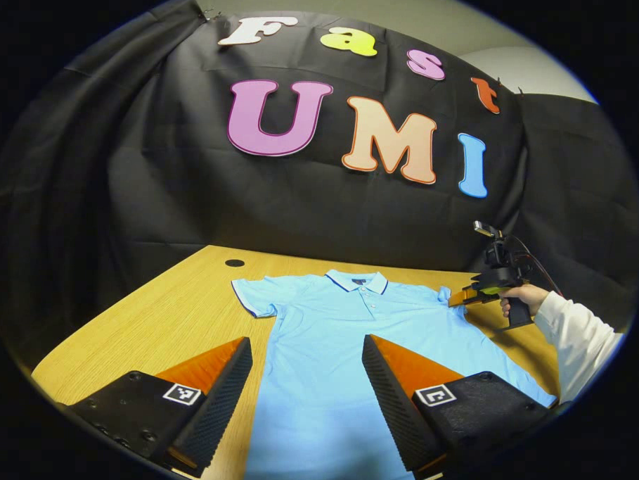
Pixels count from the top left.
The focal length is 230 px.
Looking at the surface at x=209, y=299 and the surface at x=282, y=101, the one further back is the surface at x=282, y=101.
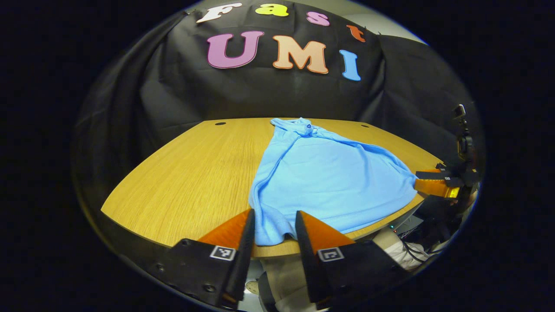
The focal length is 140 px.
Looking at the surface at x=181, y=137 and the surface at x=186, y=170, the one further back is the surface at x=181, y=137.
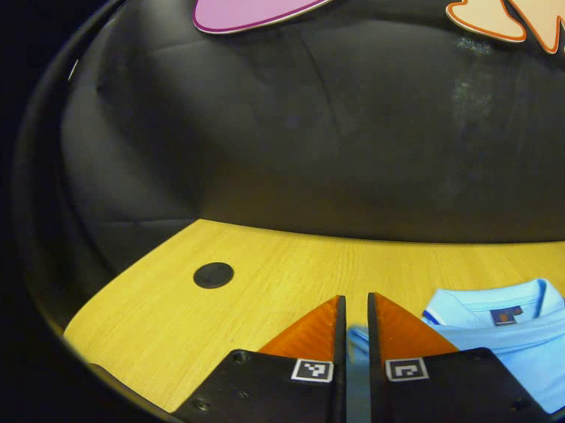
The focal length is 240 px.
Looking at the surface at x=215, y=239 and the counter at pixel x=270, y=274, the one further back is the surface at x=215, y=239.
